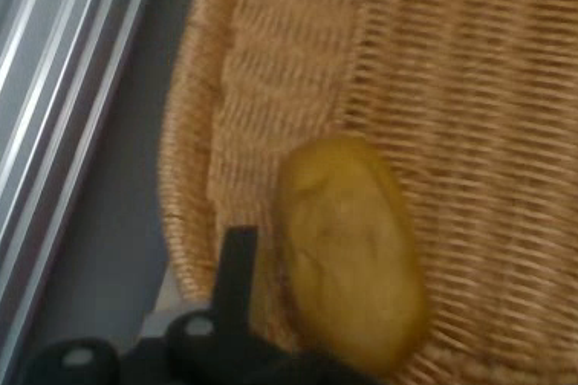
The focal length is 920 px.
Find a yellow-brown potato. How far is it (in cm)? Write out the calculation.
Pixel: (347, 239)
Endpoints: (288, 272), (414, 242)
Apparent size = sqrt((414 - 288)**2 + (272 - 242)**2) = 130 px
Physical size ~ 4.8 cm
Distance from the camera = focal length * physical size / apparent size = 920 * 4.8 / 130 = 34.0 cm
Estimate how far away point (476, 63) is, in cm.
39.8
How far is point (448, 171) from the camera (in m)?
0.390
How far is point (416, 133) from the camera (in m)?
0.399
